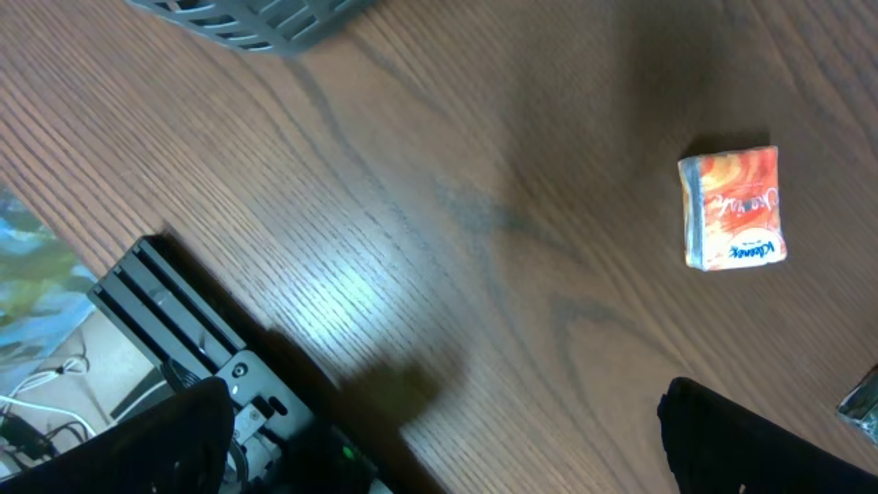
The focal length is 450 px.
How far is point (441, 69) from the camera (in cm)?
30.5
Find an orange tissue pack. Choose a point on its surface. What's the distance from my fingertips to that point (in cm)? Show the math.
Where the fingertips would meet: at (437, 406), depth ≈ 9.5 cm
Orange tissue pack: at (730, 179), depth ≈ 27.1 cm
Ahead = object depth - fingertip depth = 27.1 - 9.5 = 17.6 cm
Right of the fingertips ≈ 17.8 cm
Down from the fingertips ≈ -7.6 cm
Total distance = √(ahead² + right² + down²) = √(17.6² + 17.8² + (-7.6)²) = 26.2 cm
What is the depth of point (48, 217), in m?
0.325
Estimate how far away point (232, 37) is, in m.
0.251
